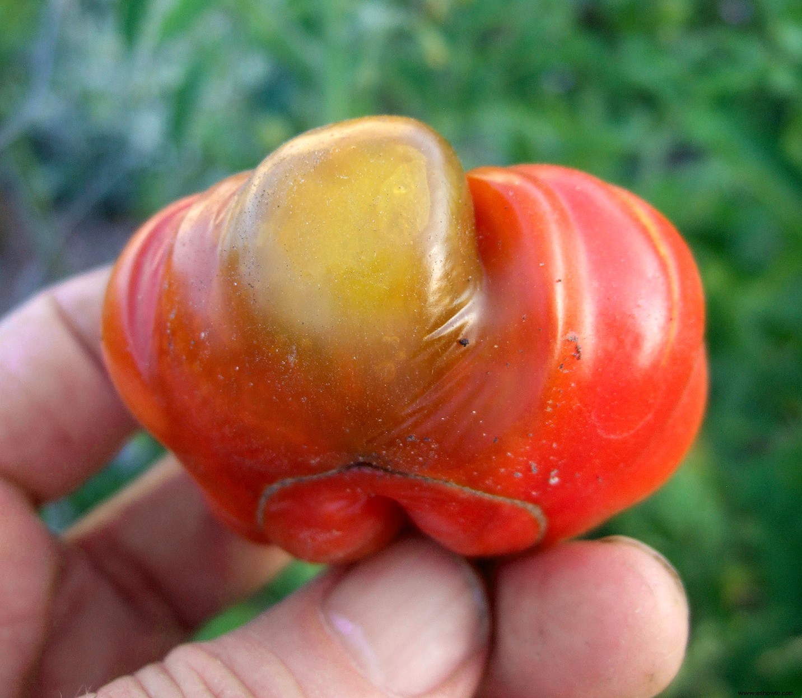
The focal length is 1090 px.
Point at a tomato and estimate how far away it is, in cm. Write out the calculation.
Pixel: (410, 343)
Edge pixels: (103, 328), (704, 367)
Apparent size = √((704 − 103)² + (367 − 328)²) = 602 px
Actual size ≈ 6.1 cm
Distance from the camera = focal length × actual size / apparent size = 1090 × 6.1 / 602 = 11.0 cm
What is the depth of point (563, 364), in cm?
10.8
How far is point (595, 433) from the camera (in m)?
0.11
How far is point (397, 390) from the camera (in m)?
0.11
